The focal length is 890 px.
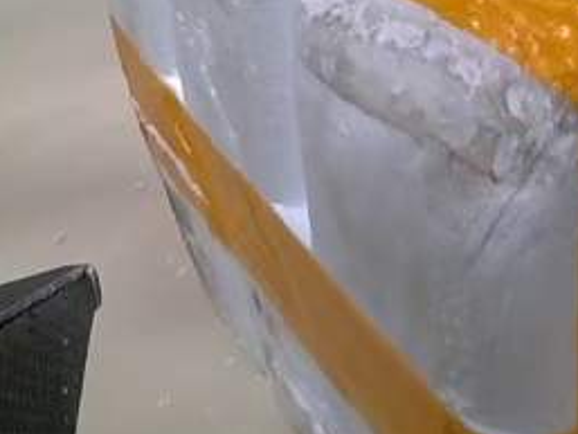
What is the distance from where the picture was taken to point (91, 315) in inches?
3.89

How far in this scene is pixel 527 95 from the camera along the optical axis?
105 mm

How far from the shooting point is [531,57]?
106mm

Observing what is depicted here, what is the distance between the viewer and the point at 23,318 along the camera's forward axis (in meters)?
0.081

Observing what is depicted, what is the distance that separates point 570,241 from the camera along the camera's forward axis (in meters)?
0.109
